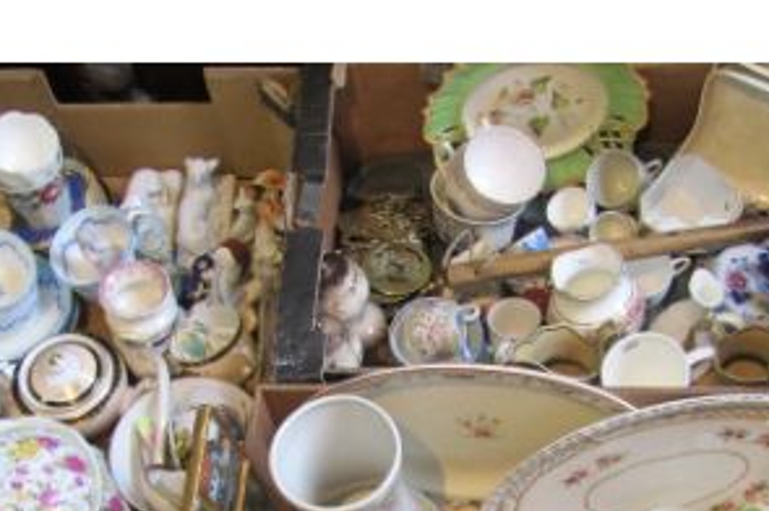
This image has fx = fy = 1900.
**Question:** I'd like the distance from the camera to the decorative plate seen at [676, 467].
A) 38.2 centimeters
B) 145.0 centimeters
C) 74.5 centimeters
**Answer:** B

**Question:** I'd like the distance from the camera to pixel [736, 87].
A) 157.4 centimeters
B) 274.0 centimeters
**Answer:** A

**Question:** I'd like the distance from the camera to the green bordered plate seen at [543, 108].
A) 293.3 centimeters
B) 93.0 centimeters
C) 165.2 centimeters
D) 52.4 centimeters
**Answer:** C

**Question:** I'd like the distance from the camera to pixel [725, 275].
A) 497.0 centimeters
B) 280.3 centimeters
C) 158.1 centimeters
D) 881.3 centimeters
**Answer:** C

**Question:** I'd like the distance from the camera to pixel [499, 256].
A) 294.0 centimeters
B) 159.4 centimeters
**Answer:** B

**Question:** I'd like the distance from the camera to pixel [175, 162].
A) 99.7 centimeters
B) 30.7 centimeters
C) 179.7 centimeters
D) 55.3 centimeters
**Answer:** C

